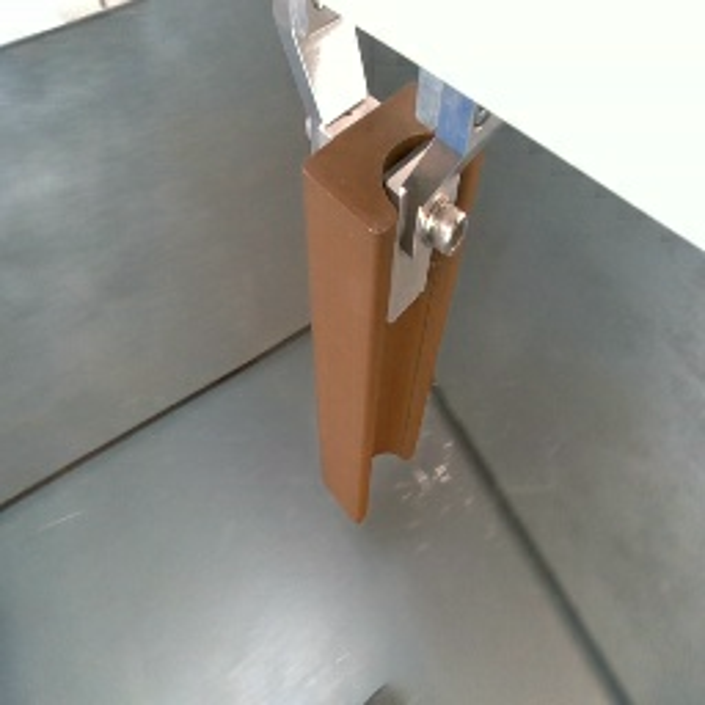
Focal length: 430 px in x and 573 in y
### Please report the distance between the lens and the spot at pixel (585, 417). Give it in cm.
26.3 cm

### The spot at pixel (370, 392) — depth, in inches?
6.3 in

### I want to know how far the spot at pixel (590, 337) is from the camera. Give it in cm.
26.6 cm

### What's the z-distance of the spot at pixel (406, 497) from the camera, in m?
0.306 m

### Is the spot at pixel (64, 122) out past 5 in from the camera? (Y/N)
Y

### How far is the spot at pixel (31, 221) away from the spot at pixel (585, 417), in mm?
376 mm

